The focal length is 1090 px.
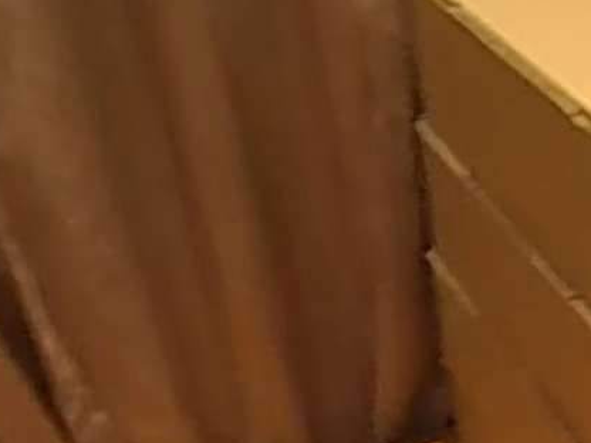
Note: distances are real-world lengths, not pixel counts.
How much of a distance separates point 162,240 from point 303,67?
6.21 inches

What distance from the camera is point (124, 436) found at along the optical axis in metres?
0.777

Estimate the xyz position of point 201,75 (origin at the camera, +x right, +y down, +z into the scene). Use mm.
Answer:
(-52, -81, 621)

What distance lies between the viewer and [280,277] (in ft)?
2.398

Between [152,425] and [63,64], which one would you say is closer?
[63,64]

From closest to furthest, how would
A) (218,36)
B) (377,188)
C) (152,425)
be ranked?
1. (218,36)
2. (377,188)
3. (152,425)

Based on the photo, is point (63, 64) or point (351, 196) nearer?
point (63, 64)

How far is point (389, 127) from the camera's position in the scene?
0.653 metres

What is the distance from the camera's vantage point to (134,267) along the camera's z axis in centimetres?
70.5

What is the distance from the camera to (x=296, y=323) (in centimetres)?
75.9

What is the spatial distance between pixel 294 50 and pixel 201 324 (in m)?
0.220

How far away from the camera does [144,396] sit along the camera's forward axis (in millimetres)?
763

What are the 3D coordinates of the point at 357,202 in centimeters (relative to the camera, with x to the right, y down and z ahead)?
(4.0, -1.2, 69.1)

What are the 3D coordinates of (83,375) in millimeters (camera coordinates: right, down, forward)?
(-139, 102, 736)

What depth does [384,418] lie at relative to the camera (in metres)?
0.828

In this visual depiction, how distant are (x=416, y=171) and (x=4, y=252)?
246 millimetres

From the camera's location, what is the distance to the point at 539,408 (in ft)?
1.976

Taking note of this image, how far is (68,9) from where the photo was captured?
60.9cm

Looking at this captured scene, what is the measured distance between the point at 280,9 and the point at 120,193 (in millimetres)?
162

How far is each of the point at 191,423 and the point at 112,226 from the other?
18.3cm

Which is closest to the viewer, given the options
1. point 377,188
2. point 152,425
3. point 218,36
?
point 218,36

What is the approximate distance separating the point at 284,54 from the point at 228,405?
0.288 metres

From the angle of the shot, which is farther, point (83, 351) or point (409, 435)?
point (409, 435)
